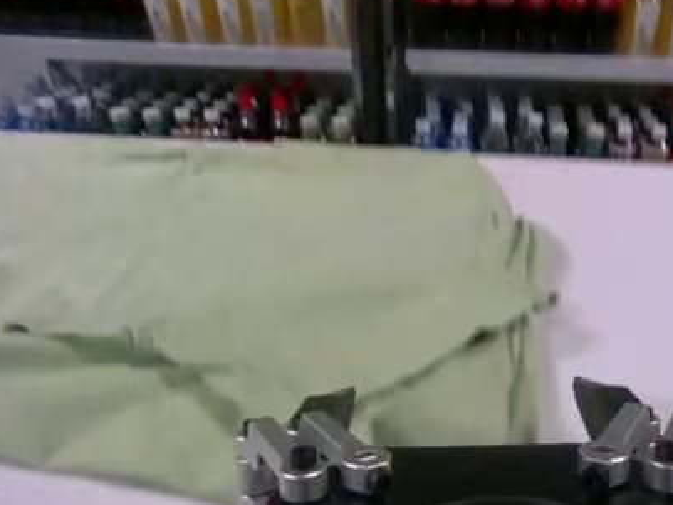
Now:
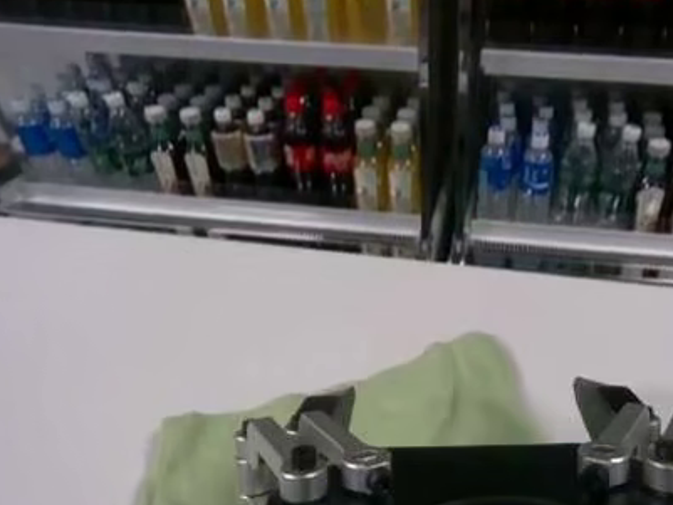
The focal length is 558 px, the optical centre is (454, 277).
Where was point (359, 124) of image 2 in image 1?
[304, 119]
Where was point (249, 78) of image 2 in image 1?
[204, 84]
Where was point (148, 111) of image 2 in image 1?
[112, 112]
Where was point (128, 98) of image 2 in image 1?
[93, 101]
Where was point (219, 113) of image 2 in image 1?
[178, 112]
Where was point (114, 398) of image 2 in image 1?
[133, 203]
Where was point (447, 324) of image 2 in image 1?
[350, 171]
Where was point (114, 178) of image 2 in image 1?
hidden
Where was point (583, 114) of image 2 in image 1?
[495, 107]
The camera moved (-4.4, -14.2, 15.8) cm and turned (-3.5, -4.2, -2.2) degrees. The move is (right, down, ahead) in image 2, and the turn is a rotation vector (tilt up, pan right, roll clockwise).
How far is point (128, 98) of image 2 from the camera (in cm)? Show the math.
Same point in image 1: (93, 101)
Lens distortion: small
Corrected for the turn = (93, 101) rotated by (3.5, 4.2, 2.2) degrees = (149, 58)
Disparity in y = 58 - 98 = -40 px
Pixels from centre = 58 - 277 = -219 px
Depth = (focal length * move down - pixels from centre * move ahead) / disparity = (558 * (-14.2) - (-219) * 15.8) / (-40) = (-7923.6 - (-3460.2)) / (-40) = -4463.4 / (-40) = 111.6 cm
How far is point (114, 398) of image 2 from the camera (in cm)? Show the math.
Same point in image 1: (133, 203)
Lens distortion: small
Corrected for the turn = (133, 203) rotated by (3.5, 4.2, 2.2) degrees = (186, 160)
Disparity in y = 160 - 398 = -238 px
Pixels from centre = 160 - 277 = -117 px
Depth = (focal length * move down - pixels from centre * move ahead) / disparity = (558 * (-14.2) - (-117) * 15.8) / (-238) = (-7923.6 - (-1848.6)) / (-238) = -6075 / (-238) = 25.5 cm
